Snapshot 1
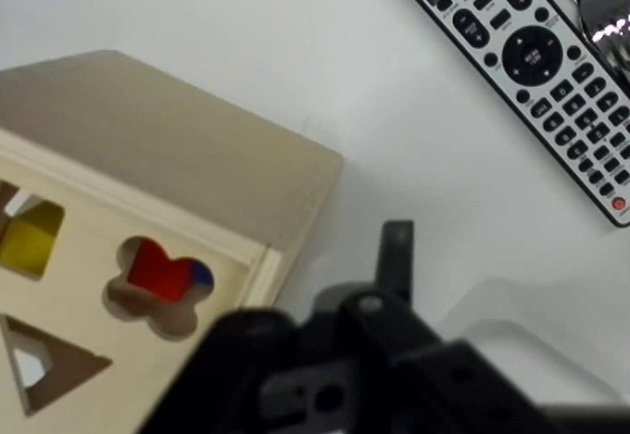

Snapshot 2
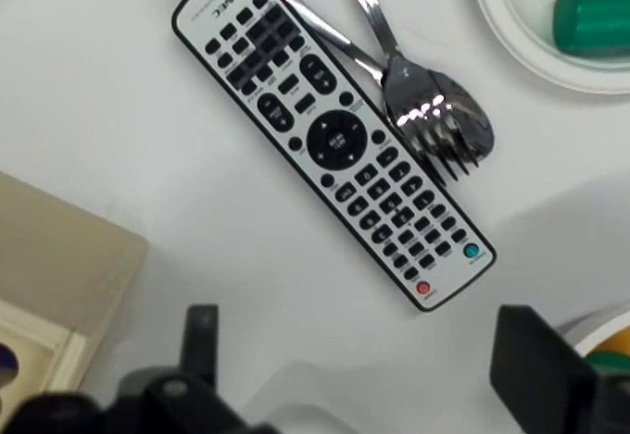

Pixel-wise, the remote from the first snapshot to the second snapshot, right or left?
left
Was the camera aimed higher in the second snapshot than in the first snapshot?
yes
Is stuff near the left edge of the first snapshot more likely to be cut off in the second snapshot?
yes
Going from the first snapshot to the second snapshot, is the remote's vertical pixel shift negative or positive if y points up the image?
negative
